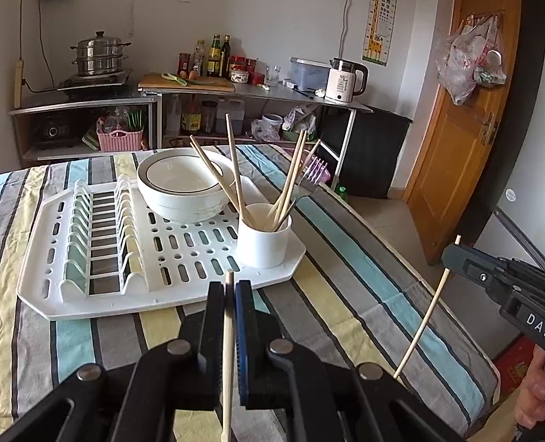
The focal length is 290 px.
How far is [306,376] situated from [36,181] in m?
0.625

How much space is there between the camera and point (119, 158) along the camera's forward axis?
0.568 meters

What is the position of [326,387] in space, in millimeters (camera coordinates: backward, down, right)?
(-65, 43, 15)

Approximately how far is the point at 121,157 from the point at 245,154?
29.6 centimetres

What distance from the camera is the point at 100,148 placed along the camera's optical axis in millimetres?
1163

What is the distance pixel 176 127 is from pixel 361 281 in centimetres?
142.7

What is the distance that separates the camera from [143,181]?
15.01 inches

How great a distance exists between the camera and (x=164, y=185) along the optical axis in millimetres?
427

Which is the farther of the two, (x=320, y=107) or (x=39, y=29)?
(x=320, y=107)

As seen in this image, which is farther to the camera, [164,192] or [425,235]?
[425,235]

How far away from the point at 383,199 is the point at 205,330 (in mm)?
2339

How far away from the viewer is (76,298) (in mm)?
266

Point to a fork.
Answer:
[314, 172]

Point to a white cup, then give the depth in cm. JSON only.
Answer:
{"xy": [263, 239], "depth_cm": 35.2}

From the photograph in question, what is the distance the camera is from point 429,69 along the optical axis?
1.657m

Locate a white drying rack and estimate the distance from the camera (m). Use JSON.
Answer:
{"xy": [100, 300], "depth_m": 0.279}

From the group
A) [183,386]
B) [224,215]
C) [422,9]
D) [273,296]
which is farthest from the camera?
[422,9]

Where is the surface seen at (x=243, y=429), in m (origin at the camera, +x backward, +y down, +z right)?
(-0.216, 0.193, -0.019)

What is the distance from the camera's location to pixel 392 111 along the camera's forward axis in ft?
6.748

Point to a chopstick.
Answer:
[227, 384]

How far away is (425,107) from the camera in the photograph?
1.841 meters
